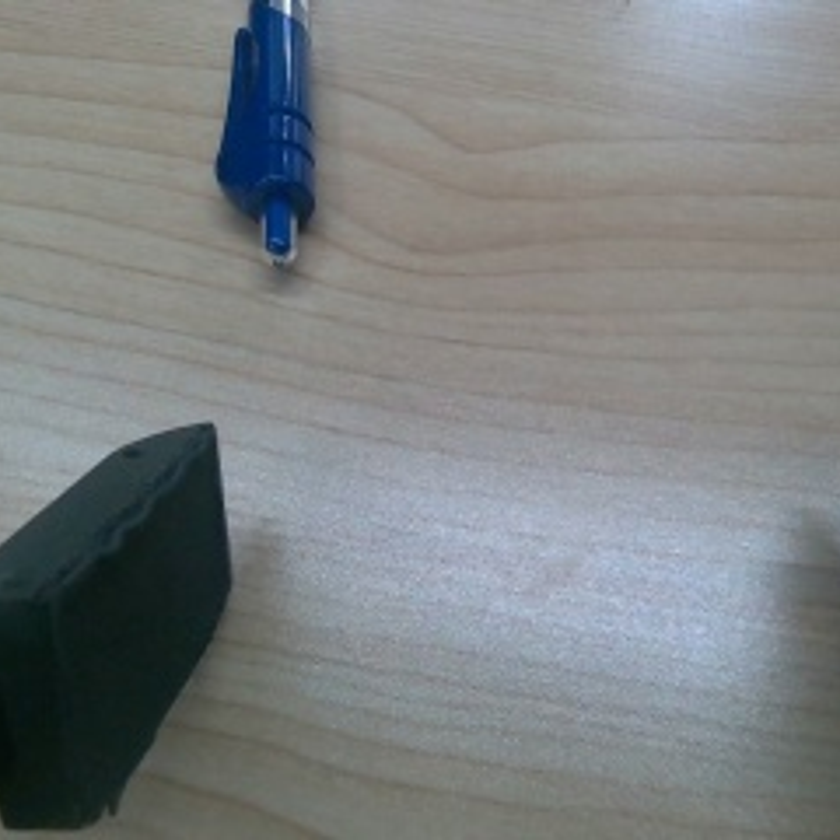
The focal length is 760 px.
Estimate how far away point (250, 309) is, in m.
0.123
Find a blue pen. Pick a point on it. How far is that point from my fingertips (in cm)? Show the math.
Where the fingertips would meet: at (538, 463), depth ≈ 11.2 cm
Blue pen: at (264, 159), depth ≈ 12.5 cm
Ahead = object depth - fingertip depth = 12.5 - 11.2 = 1.3 cm
Right of the fingertips ≈ -4.4 cm
Down from the fingertips ≈ -4.9 cm
Distance = sqrt(ahead^2 + right^2 + down^2) = sqrt(1.3^2 + (-4.4)^2 + (-4.9)^2) = 6.7 cm
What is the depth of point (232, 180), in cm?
12.6
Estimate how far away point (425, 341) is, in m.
0.121
